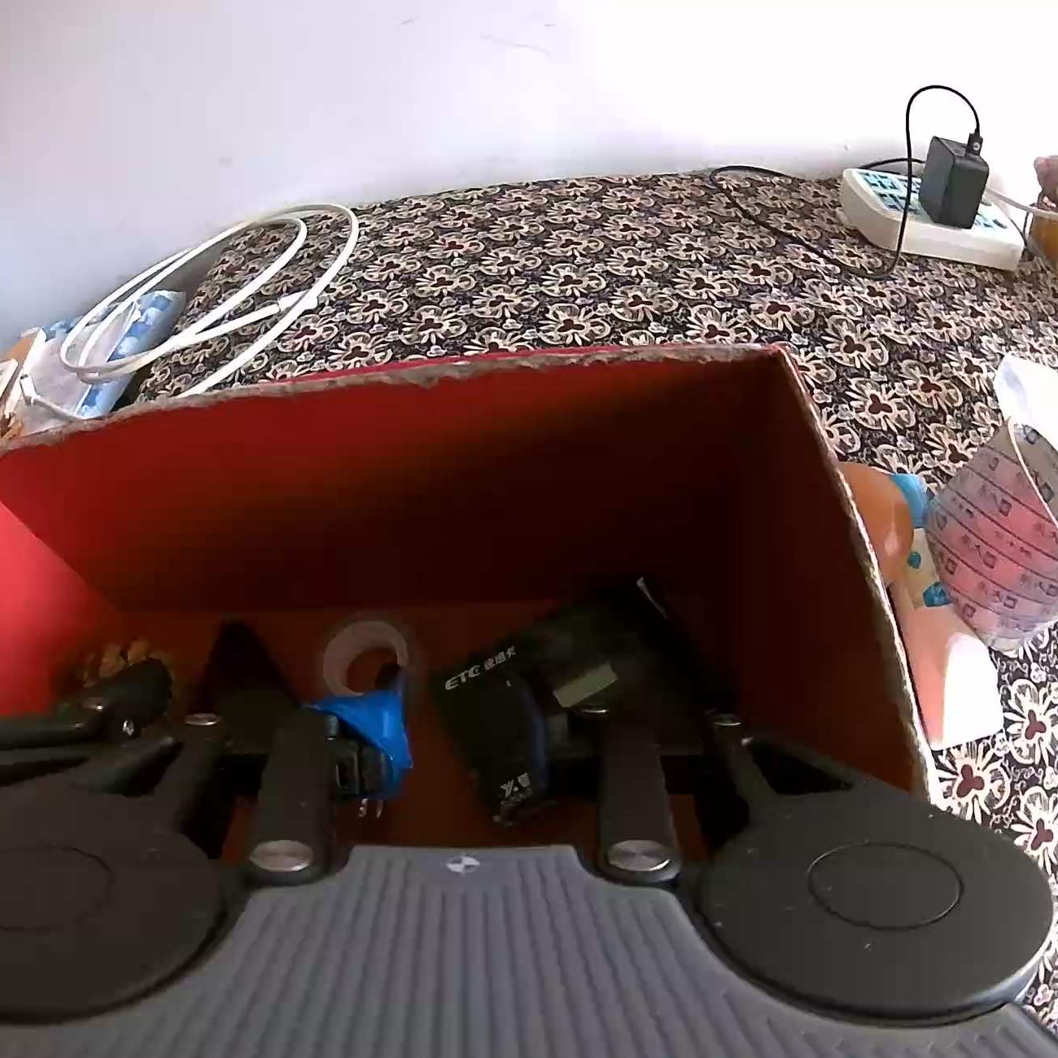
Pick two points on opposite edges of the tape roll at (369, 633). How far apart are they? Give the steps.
Real size ≈ 3.6 cm
Edges: (322, 675), (402, 632)
Apparent size = √((402 - 322)² + (675 - 632)²) = 91 px
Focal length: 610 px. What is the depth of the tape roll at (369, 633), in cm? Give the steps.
Distance = focal length · real size / apparent size = 610 · 3.6 / 91 = 24.1 cm
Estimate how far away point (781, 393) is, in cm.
13.4
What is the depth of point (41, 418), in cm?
41.1
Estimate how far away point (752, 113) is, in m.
0.392
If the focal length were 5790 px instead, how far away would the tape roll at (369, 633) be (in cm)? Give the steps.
Distance = focal length · real size / apparent size = 5790 · 3.6 / 91 = 229.1 cm
